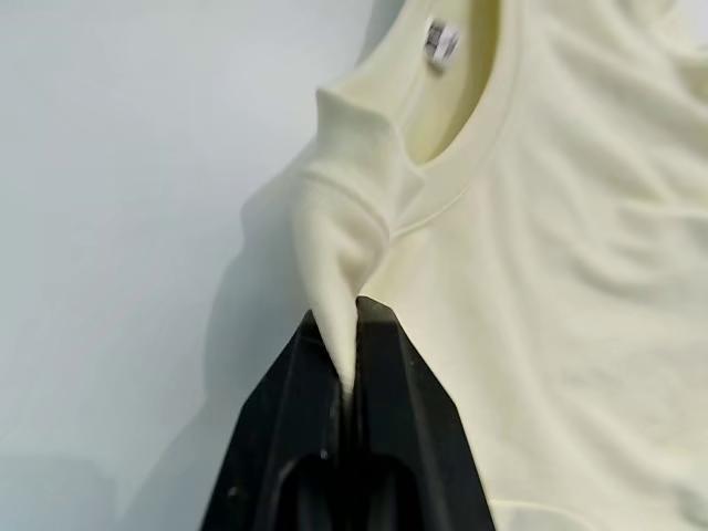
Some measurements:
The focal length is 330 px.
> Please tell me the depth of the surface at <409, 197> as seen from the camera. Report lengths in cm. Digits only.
10.1
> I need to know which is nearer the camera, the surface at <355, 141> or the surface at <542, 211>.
surface at <355, 141>
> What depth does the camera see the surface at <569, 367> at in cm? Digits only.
13.4
